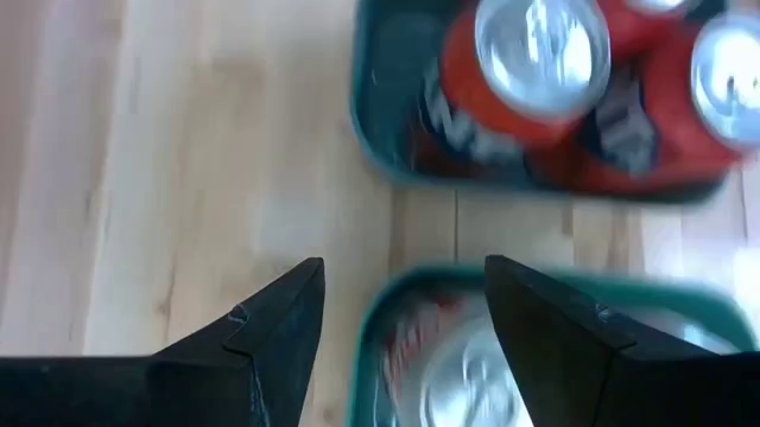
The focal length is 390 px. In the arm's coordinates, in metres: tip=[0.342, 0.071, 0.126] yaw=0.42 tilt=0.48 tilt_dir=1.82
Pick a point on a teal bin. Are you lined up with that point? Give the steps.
Teal bin: pixel (380, 314)
Spot straight below the gripper: (375, 266)
Error right in the image ≈ -0.004 m
Error up in the image ≈ -0.020 m
Image right, in the arm's axes = (cos(yaw), sin(yaw)) = (cos(0.42), sin(0.42)) = (0.913, 0.408)
Image up, in the arm's axes = (-sin(yaw), cos(yaw)) = (-0.408, 0.913)
Move = error right × image right + error up × image up = -0.004 × (0.913, 0.408) + (-0.020) × (-0.408, 0.913) = (0.005, -0.020) m
New position = tip + move = (0.342, 0.071) + (0.005, -0.020) = (0.347, 0.051) m
Distance to move = √(0.005² + (-0.020)²) = 0.021 m
Lined up (within 0.02 m)? 0.021 ≥ 0.02, so no
